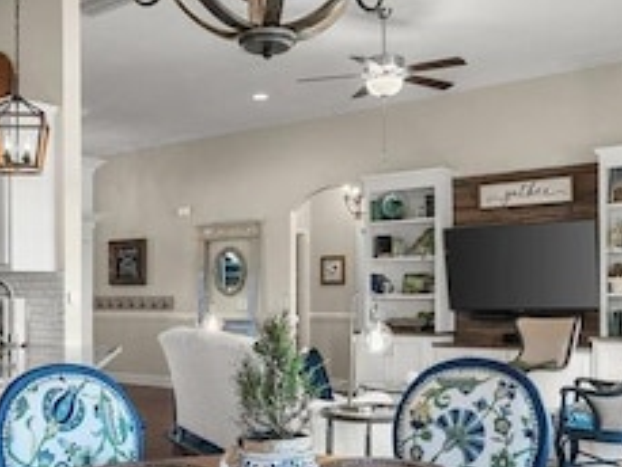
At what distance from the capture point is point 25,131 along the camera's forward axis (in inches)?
159

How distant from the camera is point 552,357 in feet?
22.9

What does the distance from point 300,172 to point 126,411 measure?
23.0 feet

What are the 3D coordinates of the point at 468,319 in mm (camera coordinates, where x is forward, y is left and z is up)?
(8095, -1413, -792)

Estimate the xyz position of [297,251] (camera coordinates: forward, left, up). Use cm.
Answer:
(1018, 18, -22)

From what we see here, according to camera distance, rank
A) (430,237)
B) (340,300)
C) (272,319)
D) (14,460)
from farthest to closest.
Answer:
(340,300), (430,237), (14,460), (272,319)

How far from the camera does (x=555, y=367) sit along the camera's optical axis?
6.94 m

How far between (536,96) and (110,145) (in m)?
5.44

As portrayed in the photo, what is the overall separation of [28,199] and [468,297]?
4.51 metres

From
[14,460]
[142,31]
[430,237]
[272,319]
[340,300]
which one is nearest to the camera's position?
[272,319]

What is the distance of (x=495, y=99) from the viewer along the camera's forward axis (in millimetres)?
8112

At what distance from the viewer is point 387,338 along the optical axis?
777 cm

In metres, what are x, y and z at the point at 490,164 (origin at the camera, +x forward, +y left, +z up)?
(8.15, -1.60, 0.61)

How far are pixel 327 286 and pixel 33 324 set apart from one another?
5.90m

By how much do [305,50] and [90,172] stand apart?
218 inches

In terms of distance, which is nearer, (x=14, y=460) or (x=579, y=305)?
(x=14, y=460)

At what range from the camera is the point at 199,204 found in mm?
10467

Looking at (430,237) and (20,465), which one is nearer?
(20,465)

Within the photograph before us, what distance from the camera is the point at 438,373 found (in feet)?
8.96

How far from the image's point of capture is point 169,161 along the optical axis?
10.8 meters

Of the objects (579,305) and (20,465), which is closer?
(20,465)

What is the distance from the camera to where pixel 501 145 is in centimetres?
808

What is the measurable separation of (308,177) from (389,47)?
2.76 meters
